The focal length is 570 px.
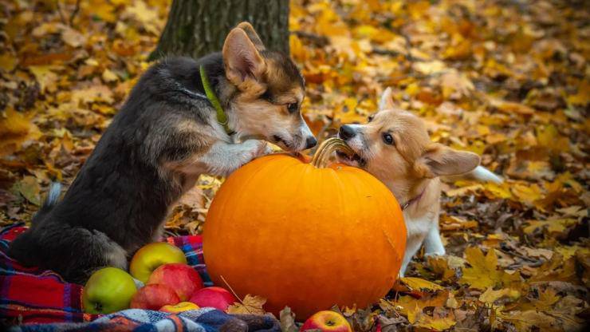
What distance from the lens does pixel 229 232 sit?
10.1 ft

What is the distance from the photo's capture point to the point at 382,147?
4.11 meters

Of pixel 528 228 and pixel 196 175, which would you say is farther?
pixel 528 228

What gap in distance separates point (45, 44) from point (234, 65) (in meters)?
4.31

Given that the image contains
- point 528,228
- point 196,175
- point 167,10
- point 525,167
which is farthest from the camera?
point 167,10

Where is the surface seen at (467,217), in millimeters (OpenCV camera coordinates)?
(1570, 468, 5172)

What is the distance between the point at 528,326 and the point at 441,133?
10.2 feet

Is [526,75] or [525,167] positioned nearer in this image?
[525,167]

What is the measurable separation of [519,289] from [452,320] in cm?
85

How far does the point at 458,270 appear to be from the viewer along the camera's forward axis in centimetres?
408

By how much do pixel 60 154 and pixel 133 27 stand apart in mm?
3116

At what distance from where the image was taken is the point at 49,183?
184 inches

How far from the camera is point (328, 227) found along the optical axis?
2.96 meters

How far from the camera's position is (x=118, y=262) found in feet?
11.1

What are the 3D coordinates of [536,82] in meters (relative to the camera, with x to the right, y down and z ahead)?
(3.51, -1.21, 8.26)

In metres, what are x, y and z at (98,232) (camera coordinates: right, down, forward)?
(-1.18, 0.40, 3.42)

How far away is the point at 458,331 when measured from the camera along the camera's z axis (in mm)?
3057

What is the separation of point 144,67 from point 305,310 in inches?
158

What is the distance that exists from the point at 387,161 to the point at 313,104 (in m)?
2.42

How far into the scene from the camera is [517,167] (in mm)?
5938

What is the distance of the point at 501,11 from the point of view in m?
11.9

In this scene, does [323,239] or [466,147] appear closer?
[323,239]

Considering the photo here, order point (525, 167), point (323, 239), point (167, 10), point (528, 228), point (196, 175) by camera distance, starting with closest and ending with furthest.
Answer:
point (323, 239) → point (196, 175) → point (528, 228) → point (525, 167) → point (167, 10)
